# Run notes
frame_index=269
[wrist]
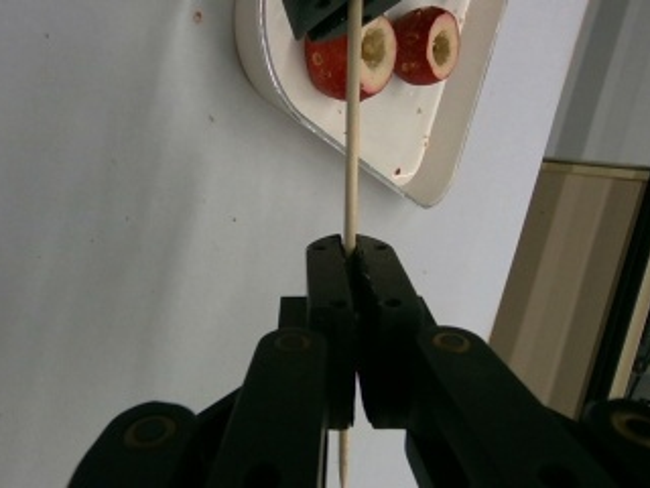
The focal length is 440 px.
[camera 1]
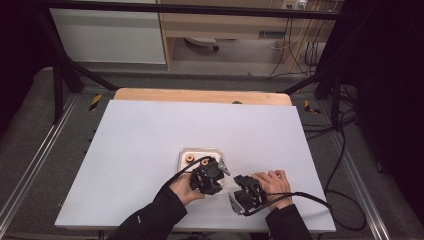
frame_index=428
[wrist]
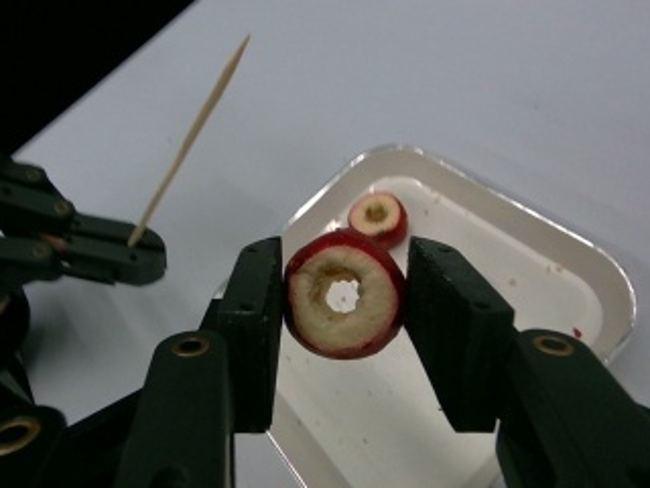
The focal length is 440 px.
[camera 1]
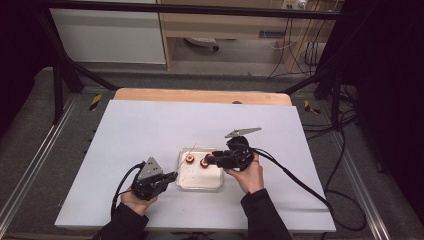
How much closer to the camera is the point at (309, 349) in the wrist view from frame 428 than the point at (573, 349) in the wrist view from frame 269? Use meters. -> 1.273 meters.
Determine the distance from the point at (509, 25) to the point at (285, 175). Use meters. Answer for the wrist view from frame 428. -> 0.173 meters.
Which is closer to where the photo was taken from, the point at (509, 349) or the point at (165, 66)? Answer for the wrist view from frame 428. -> The point at (509, 349).
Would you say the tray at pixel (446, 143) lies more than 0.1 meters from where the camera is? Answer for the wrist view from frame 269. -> Yes.
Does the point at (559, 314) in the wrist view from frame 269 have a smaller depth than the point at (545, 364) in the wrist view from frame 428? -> No.
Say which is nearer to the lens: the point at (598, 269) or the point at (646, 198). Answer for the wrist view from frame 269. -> The point at (646, 198).
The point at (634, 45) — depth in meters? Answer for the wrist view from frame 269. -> 1.417 meters.
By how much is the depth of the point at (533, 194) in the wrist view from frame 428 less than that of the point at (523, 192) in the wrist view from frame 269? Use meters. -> 0.195 meters.
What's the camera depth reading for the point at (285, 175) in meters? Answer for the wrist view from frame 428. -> 0.288 meters.
